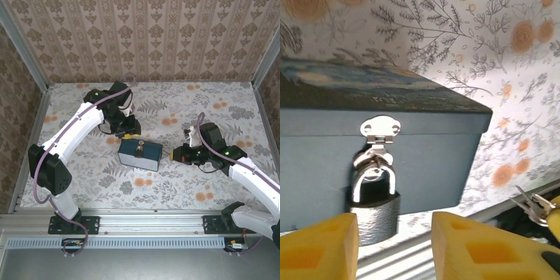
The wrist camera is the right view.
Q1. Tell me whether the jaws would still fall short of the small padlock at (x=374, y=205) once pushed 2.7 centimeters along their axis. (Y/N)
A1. Y.

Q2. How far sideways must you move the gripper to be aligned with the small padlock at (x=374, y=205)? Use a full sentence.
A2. The lateral offset of the small padlock at (x=374, y=205) from the gripper fingertips is 0.011 meters left.

